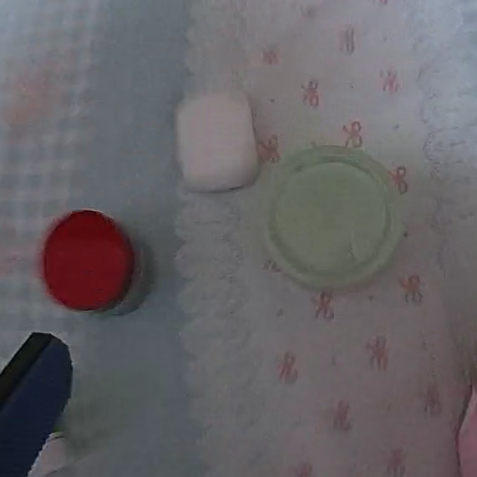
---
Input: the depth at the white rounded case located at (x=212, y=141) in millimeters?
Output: 286 mm
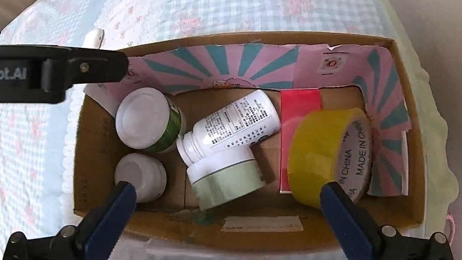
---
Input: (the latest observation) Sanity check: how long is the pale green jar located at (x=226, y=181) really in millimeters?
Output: 68 mm
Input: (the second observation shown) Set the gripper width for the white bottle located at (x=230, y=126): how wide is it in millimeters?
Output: 40 mm
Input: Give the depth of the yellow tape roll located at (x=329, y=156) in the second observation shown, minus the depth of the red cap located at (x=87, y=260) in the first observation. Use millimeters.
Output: -98 mm
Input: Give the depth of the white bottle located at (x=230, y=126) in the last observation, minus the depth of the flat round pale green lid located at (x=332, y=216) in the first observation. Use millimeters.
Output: -33 mm
